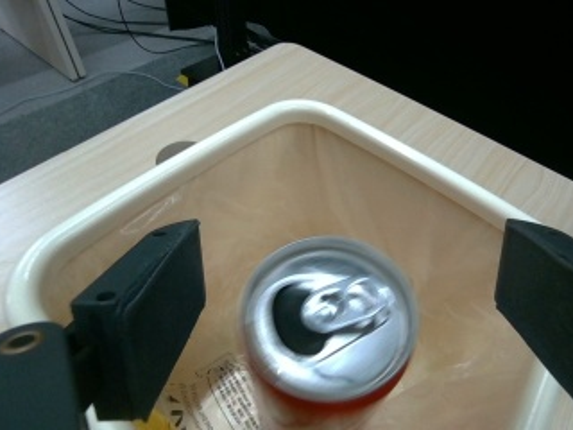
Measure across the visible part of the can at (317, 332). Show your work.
Actual size ≈ 5.3 cm
Endpoints: (242, 332), (416, 332)
Size in pixels = 416 − 242 = 174 px
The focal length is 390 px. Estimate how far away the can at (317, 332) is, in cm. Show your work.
Distance from the camera = focal length × actual size ÷ size in pixels = 390 × 5.3 ÷ 174 = 11.9 cm
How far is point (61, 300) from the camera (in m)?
0.13
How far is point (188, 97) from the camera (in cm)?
43.4
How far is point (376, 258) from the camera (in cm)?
13.3
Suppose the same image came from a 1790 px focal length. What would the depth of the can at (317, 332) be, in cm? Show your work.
Distance from the camera = focal length × actual size ÷ size in pixels = 1790 × 5.3 ÷ 174 = 54.5 cm
